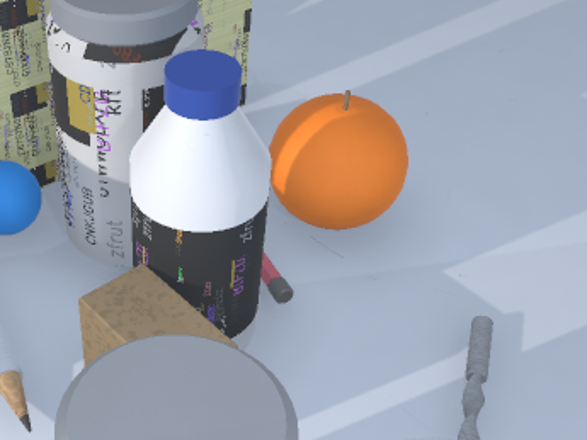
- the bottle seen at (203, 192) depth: 0.369 m
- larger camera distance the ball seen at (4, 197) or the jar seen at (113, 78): The ball
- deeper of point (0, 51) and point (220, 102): Point (0, 51)
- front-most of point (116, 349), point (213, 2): Point (116, 349)
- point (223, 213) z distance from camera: 0.375 m
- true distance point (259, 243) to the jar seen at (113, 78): 0.095 m
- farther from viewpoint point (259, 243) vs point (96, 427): Point (259, 243)
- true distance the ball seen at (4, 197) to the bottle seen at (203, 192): 0.146 m
